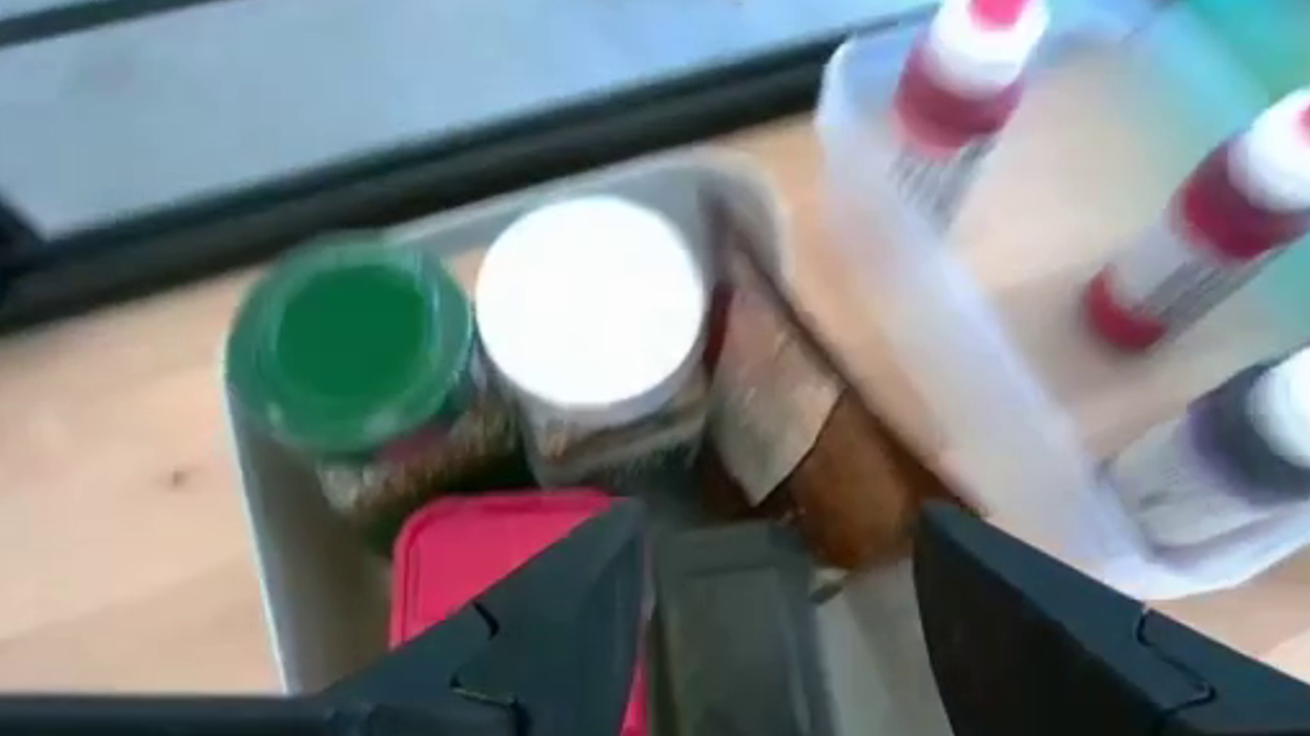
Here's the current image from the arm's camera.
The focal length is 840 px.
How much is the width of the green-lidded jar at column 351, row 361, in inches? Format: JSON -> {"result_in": 1.6}
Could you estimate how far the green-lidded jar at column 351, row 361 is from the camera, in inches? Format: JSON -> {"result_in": 6.0}
